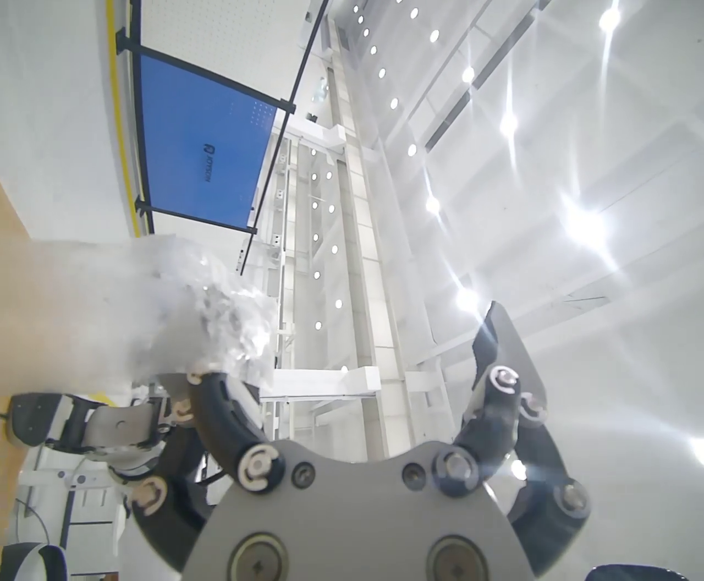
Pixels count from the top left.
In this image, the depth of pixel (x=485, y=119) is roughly 5.7 m.
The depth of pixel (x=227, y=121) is 1.9 m.
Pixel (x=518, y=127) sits 5.1 m from the camera.
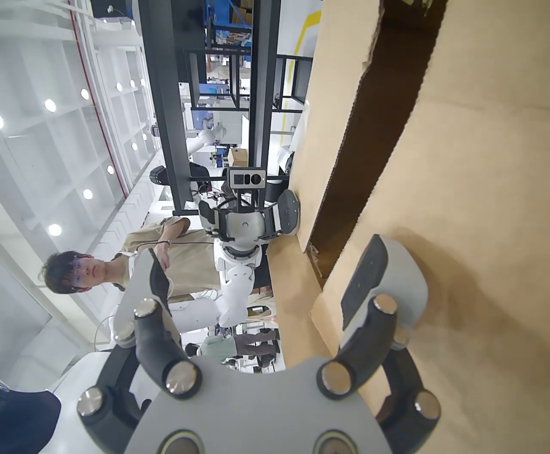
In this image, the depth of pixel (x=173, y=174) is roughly 0.7 m.
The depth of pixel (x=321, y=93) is 0.2 m.
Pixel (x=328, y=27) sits 0.2 m from the camera.
